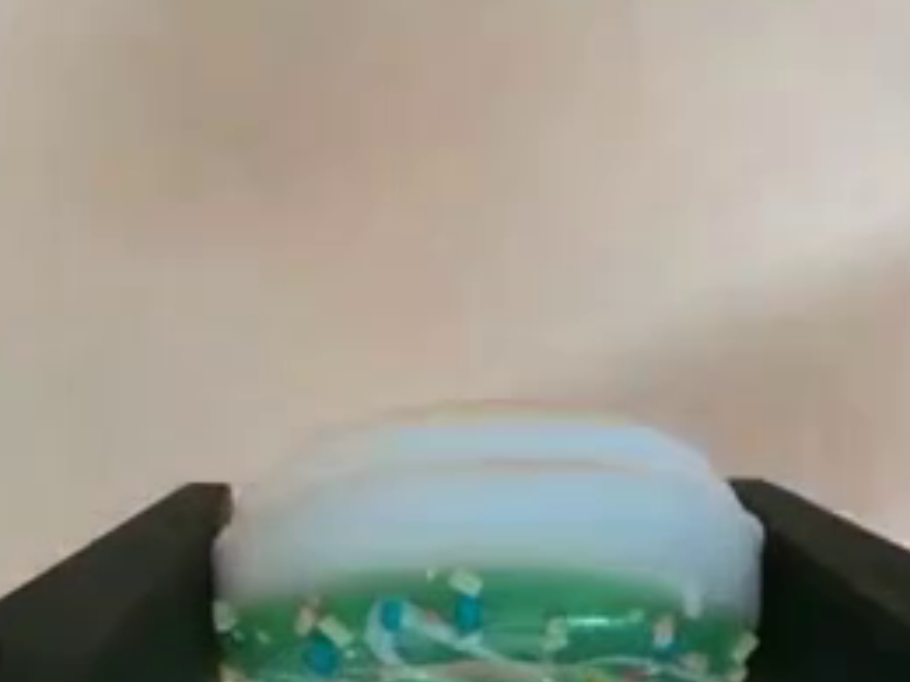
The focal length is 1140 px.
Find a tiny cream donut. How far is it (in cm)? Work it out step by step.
Location: (491, 557)
Endpoints: (218, 580), (757, 580)
Apparent span = 757 − 218 = 539 px
Actual span ≈ 4.2 cm
Depth = focal length × actual span ÷ apparent span = 1140 × 4.2 ÷ 539 = 8.9 cm
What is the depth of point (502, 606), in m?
0.08
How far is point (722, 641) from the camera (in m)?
0.09
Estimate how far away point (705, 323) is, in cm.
15.5
